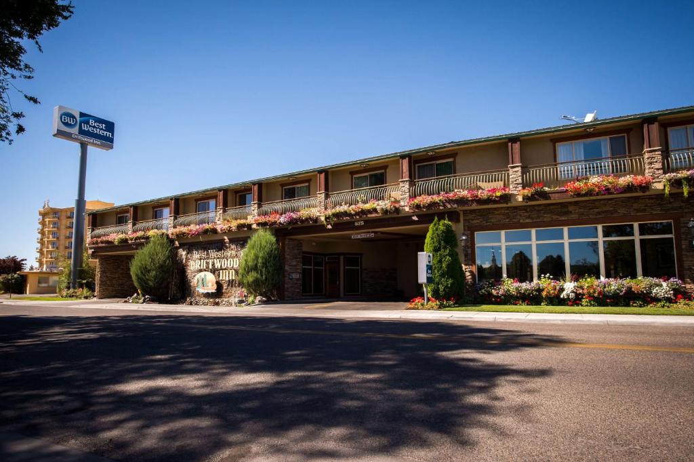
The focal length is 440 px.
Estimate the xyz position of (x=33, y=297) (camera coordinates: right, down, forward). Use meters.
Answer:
(-26.95, 5.71, 37.66)

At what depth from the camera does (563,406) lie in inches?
180

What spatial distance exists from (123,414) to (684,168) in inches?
773

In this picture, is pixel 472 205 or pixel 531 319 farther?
pixel 472 205

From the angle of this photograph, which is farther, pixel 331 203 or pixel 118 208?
pixel 118 208

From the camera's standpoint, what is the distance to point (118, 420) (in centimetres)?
462

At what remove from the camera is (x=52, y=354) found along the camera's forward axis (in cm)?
824

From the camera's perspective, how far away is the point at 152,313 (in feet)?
62.8

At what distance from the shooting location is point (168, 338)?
10.1 meters

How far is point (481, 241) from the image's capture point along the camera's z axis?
65.5 feet

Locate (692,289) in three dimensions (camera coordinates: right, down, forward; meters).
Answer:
(12.60, 2.13, 15.98)

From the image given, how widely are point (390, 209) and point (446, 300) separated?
207 inches

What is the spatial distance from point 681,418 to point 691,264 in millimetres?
15310

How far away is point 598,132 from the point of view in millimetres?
18625

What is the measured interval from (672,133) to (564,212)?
197 inches

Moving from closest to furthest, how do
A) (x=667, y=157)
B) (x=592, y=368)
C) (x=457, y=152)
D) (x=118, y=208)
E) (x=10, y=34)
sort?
(x=592, y=368)
(x=10, y=34)
(x=667, y=157)
(x=457, y=152)
(x=118, y=208)

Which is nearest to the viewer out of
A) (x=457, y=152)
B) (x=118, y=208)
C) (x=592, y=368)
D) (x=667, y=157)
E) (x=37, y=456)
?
(x=37, y=456)

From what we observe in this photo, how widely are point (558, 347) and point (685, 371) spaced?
6.65ft

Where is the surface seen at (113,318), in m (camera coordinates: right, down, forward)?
(-8.27, 3.10, 15.52)

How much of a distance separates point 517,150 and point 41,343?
17763 millimetres

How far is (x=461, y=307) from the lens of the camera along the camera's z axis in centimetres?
1756

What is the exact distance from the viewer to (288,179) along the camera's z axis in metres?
26.8

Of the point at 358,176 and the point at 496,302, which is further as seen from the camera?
the point at 358,176
